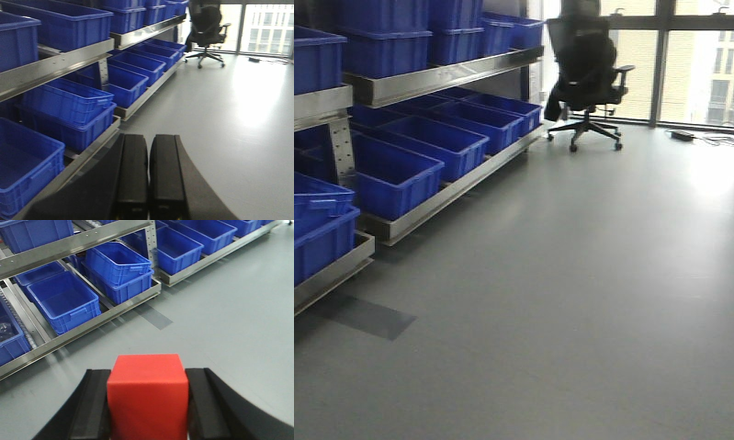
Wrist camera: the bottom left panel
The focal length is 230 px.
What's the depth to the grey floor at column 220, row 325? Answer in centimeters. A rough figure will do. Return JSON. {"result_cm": 163}
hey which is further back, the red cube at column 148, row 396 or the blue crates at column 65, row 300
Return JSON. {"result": "blue crates"}
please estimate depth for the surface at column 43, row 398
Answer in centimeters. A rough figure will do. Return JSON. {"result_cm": 131}
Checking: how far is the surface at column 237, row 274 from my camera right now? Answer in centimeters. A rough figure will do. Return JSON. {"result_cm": 211}
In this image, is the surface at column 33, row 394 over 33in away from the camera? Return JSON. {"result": true}
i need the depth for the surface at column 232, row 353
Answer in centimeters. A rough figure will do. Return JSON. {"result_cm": 143}
